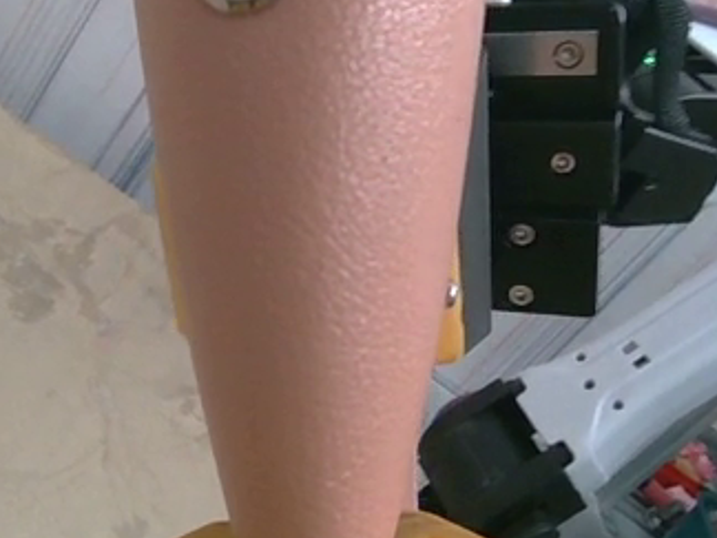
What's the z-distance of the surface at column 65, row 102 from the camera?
74.5 cm
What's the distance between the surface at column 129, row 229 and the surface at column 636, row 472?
40.7 cm
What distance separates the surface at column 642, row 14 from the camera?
26.1 cm
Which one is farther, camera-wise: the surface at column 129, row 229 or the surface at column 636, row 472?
The surface at column 129, row 229
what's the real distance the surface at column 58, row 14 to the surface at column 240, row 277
73.4 cm
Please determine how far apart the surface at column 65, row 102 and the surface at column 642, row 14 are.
59.8 cm
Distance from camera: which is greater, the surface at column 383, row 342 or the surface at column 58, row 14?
The surface at column 58, row 14
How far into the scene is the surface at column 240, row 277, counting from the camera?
6.1 cm
